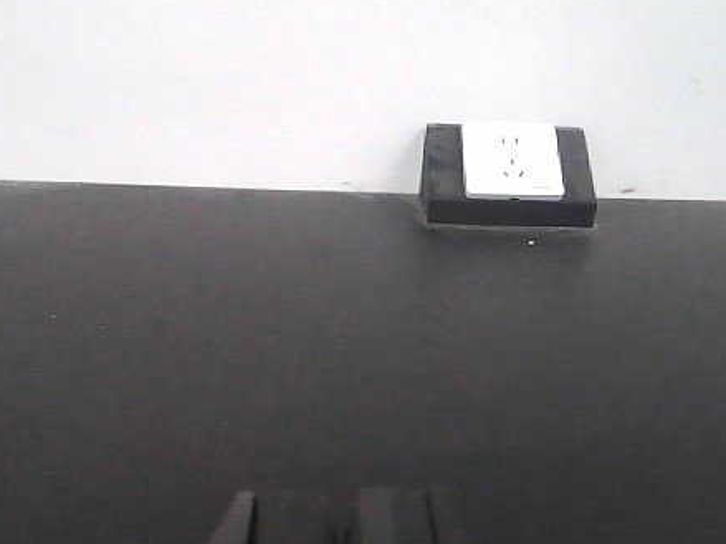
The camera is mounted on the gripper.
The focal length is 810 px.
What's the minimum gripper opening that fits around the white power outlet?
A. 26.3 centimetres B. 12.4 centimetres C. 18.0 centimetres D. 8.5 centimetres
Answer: D. 8.5 centimetres
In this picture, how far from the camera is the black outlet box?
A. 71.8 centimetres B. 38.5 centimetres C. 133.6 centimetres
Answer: A. 71.8 centimetres
